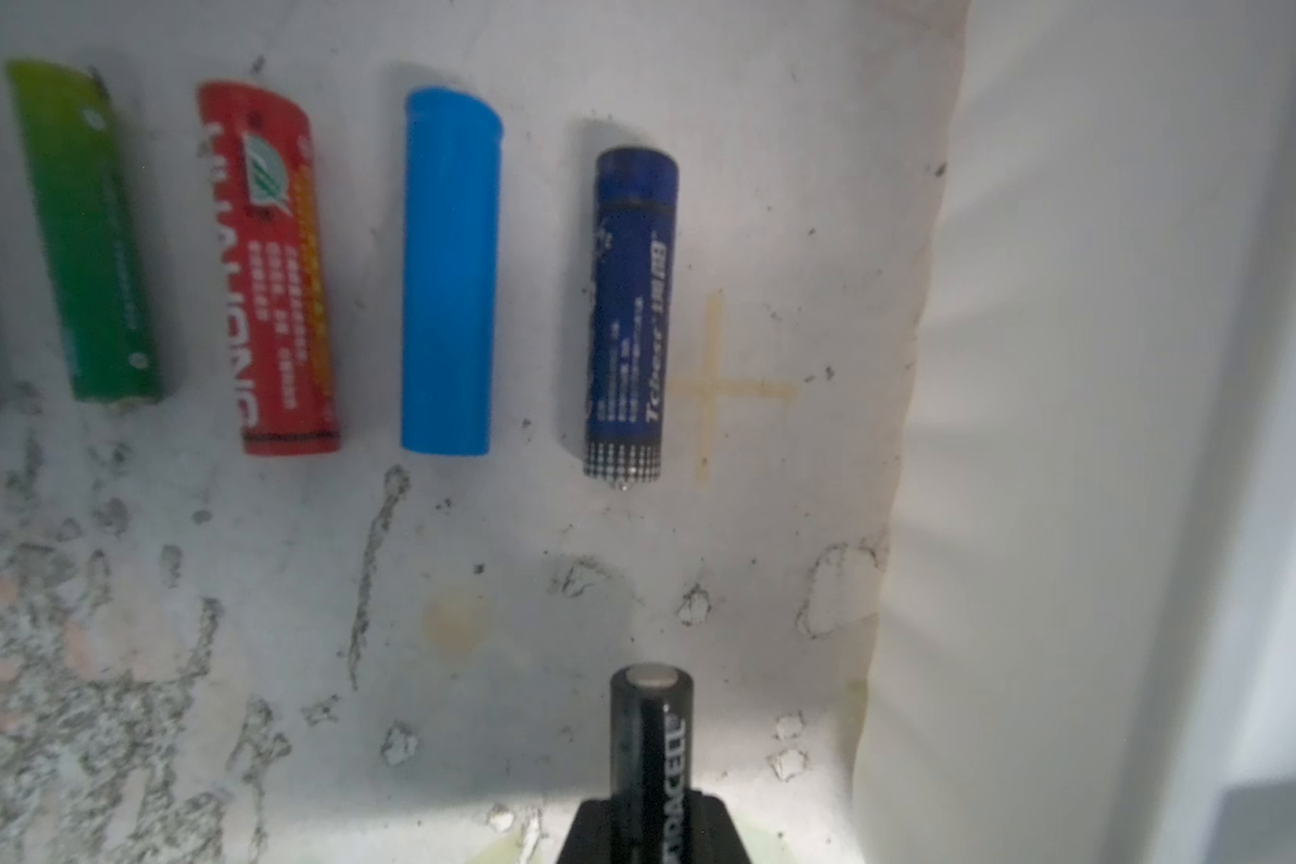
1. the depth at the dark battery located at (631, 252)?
approximately 8.0 centimetres
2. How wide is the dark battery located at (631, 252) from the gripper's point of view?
approximately 1.2 centimetres
